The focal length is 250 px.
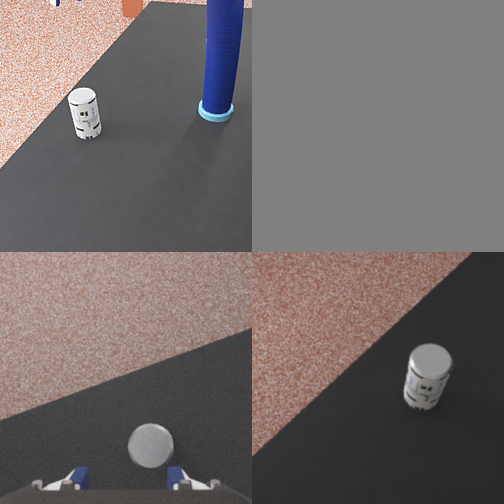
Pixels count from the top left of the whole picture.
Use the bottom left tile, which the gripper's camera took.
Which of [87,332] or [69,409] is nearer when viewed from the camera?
[69,409]

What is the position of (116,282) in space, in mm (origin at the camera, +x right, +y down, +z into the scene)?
(-57, -572, 1513)

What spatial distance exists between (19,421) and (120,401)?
0.711 feet

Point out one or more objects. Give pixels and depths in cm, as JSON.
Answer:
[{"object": "can", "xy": [150, 447], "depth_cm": 36.3}]

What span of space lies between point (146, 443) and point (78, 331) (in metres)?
1.22

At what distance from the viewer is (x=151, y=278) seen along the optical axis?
4.848 feet

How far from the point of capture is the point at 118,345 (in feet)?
4.68

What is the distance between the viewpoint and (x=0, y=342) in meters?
1.56

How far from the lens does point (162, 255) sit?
149.7 cm

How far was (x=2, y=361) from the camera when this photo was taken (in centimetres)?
153.5

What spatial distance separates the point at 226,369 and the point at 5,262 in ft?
5.64

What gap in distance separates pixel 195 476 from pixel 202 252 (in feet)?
4.58

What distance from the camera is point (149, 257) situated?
1509 millimetres

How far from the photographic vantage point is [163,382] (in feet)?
1.65

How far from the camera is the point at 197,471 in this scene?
0.46 metres

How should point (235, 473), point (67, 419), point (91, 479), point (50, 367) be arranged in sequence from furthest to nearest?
point (50, 367), point (67, 419), point (91, 479), point (235, 473)

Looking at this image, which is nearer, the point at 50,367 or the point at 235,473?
the point at 235,473

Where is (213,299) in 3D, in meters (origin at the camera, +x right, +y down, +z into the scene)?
(0.489, -0.438, 1.384)
